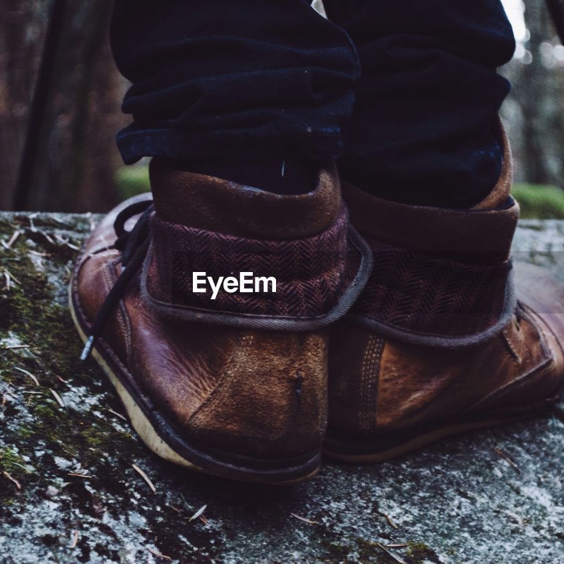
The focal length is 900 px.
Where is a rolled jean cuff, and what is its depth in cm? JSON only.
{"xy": [226, 144], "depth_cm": 47.8}
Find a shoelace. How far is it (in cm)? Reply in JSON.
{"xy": [127, 261], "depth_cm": 56.5}
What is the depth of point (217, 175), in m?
0.485
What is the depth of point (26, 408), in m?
0.507
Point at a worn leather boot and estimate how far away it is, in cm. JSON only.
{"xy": [442, 330], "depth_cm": 56.1}
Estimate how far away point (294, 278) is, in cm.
48.2
